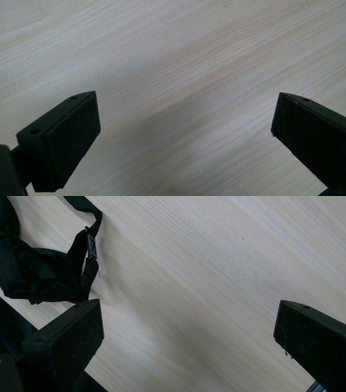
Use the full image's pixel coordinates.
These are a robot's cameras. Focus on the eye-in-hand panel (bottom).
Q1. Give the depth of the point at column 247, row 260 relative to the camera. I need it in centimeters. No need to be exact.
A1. 15 centimeters or so.

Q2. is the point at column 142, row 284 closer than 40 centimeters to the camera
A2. yes

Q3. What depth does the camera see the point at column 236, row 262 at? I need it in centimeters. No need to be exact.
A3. 15 centimeters or so.

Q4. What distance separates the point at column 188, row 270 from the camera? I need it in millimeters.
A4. 148 millimeters or so.

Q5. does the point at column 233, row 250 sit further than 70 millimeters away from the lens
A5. yes

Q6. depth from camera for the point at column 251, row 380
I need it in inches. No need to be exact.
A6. Depth: 6 inches.

